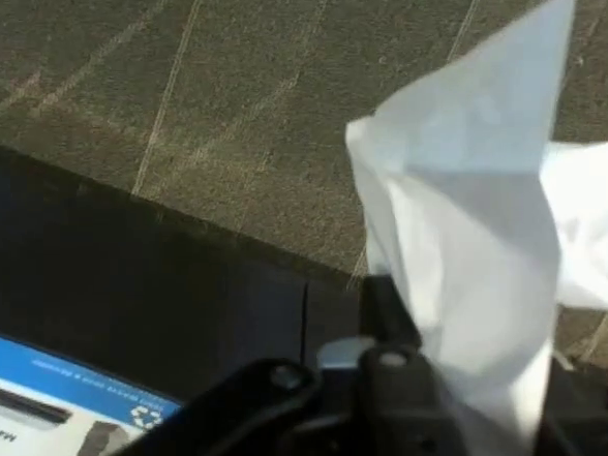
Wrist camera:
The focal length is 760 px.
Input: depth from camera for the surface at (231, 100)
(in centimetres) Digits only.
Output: 95.1
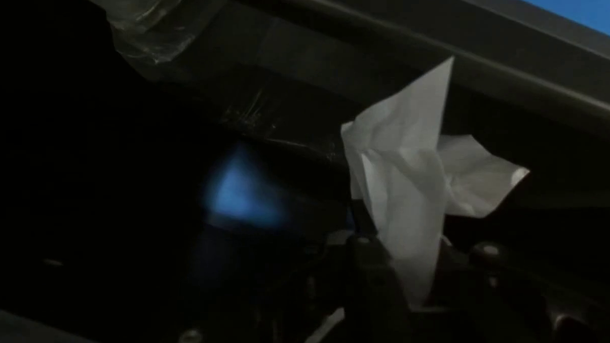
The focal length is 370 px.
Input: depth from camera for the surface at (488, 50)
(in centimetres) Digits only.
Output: 13.2
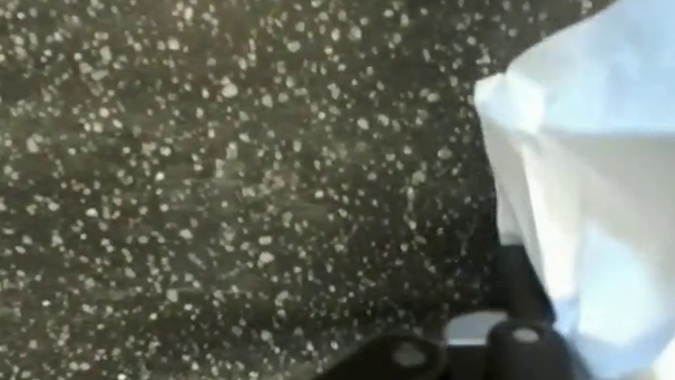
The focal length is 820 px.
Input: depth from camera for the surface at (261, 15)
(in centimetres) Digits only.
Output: 17.6
